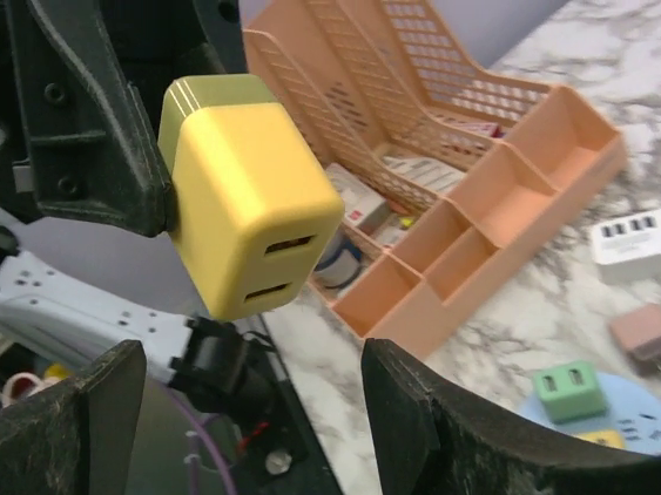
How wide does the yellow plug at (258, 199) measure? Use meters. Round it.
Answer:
I'd put it at 0.03 m.
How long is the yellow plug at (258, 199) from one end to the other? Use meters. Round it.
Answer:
Roughly 0.06 m at its longest.
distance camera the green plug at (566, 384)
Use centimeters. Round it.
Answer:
36 cm from the camera.
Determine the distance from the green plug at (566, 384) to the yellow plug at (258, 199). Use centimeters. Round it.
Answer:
Looks like 34 cm.
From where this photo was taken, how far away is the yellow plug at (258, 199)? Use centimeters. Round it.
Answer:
Somewhere near 10 cm.
